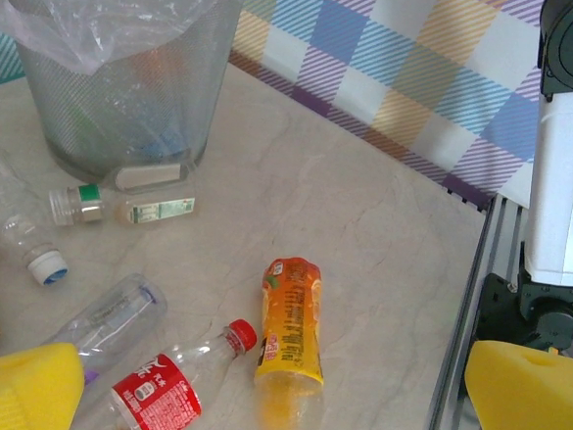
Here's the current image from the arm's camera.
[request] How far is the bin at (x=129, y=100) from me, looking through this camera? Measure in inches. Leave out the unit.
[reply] 15.2
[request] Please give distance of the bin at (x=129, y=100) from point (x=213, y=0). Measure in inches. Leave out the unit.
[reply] 5.1
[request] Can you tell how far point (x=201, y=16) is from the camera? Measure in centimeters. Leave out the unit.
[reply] 34.8
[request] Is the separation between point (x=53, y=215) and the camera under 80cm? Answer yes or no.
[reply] Yes.
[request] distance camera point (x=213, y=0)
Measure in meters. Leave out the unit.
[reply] 0.335
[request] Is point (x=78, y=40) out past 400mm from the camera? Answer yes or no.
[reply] No.
